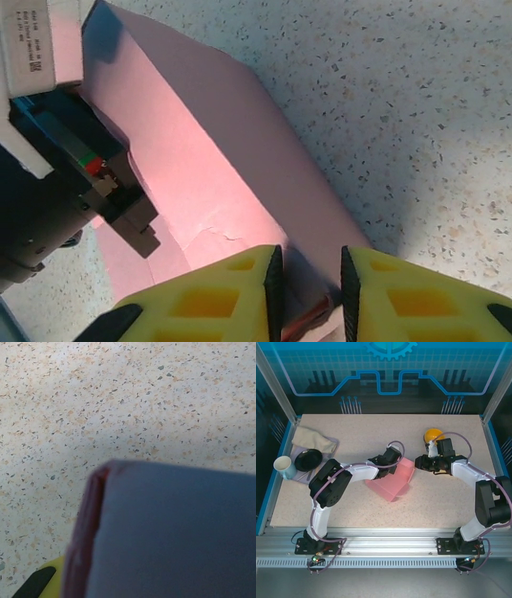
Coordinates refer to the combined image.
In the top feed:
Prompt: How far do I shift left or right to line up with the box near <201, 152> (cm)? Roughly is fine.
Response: 4 centimetres to the left.

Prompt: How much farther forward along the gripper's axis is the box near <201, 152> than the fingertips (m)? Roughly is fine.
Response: 0.04 metres.

